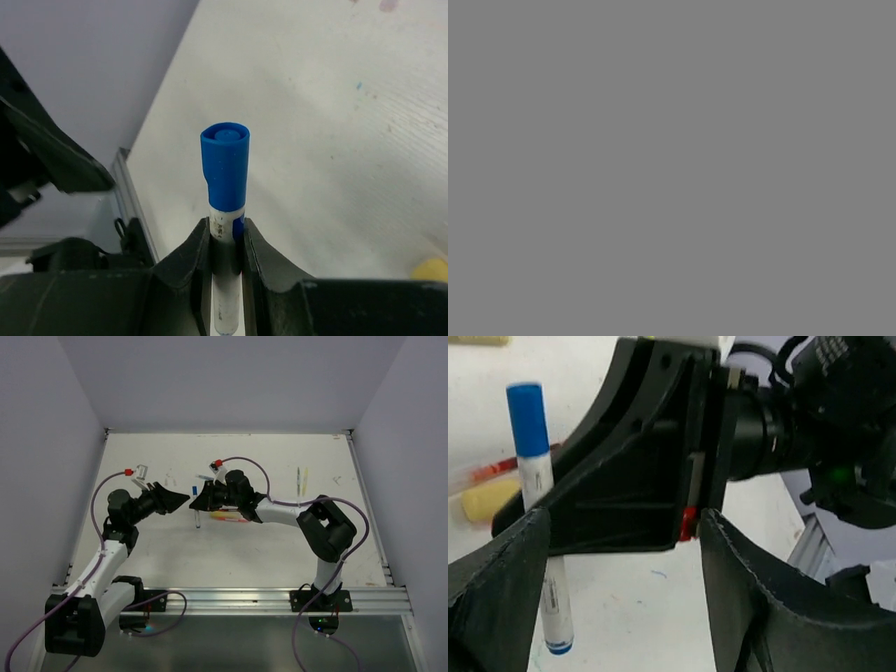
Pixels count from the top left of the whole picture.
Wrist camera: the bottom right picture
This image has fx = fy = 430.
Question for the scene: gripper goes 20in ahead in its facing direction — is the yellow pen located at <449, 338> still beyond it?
No
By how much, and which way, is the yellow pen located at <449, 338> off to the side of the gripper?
Should be 0.162m to the left.
